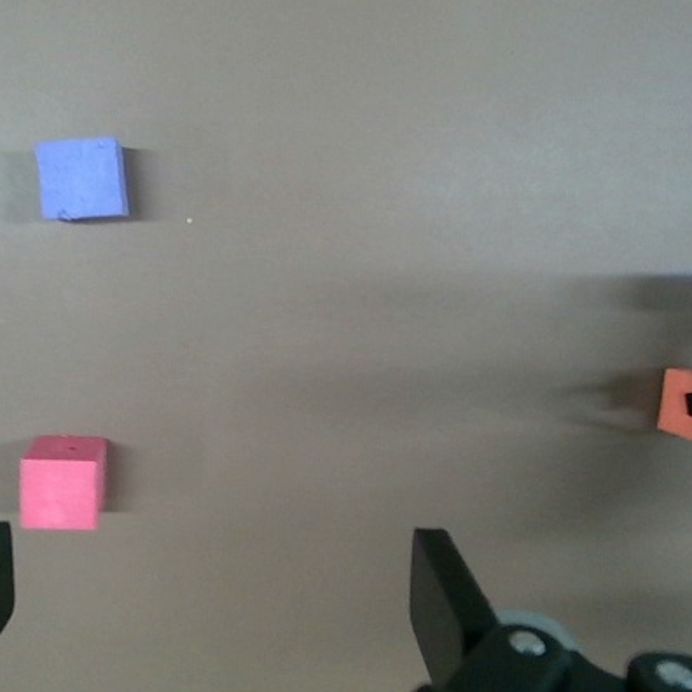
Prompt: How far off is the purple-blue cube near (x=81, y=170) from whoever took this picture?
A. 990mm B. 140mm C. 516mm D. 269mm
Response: C

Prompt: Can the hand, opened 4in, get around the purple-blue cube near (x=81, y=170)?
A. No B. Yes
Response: B

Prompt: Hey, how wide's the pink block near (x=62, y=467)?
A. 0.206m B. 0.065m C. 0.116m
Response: B

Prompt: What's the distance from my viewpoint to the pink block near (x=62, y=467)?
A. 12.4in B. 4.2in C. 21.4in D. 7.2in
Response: C

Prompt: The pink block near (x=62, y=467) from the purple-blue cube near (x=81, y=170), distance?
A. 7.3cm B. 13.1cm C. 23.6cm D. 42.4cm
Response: C

